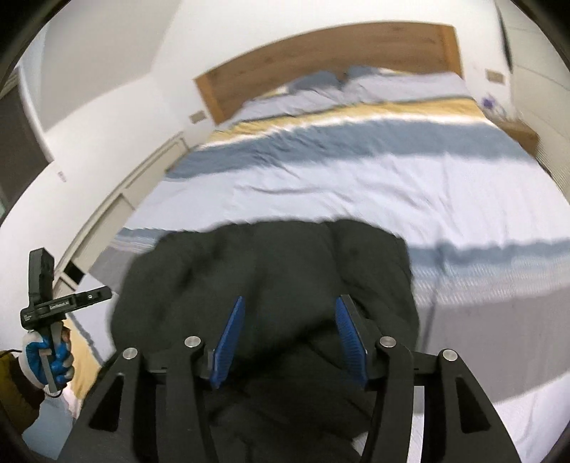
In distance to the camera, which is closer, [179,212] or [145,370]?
[145,370]

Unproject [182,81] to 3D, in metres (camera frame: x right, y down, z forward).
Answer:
(-0.910, -1.361, 1.303)

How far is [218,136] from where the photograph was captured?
3.982 ft

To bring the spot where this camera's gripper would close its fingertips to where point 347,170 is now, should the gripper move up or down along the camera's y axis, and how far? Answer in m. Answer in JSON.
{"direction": "up", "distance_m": 0.228}

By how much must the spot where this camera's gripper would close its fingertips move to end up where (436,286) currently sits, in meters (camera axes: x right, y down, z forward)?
(0.212, 0.026, 0.139)

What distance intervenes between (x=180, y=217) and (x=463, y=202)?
791mm

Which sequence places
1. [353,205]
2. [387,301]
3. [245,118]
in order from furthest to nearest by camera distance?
[245,118]
[353,205]
[387,301]

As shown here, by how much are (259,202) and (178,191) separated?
48.6cm

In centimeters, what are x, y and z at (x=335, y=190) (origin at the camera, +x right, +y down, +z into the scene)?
(10.3, -12.7, 49.8)

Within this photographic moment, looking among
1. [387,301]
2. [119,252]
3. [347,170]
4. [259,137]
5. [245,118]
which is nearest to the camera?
[387,301]

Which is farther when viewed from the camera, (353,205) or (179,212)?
(179,212)

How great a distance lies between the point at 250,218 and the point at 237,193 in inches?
5.93

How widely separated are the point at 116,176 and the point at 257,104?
1165 mm

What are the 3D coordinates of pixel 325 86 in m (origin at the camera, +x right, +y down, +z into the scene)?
(0.201, -0.907, 1.019)

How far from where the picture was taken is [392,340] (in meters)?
0.07

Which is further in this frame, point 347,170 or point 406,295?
point 347,170

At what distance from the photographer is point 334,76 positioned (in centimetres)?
105.5

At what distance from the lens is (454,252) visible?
28.7 centimetres

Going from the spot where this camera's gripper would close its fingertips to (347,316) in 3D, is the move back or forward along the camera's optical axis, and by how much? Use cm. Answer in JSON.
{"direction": "back", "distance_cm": 3.4}

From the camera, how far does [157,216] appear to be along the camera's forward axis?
74.0 cm

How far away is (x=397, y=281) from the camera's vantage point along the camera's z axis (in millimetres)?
237

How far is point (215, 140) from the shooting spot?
1159mm

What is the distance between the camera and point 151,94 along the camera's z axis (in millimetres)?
1322

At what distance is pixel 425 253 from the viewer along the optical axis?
1.016 feet

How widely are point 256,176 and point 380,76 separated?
0.91m

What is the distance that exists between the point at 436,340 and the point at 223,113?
6.063 feet

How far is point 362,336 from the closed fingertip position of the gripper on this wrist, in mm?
57
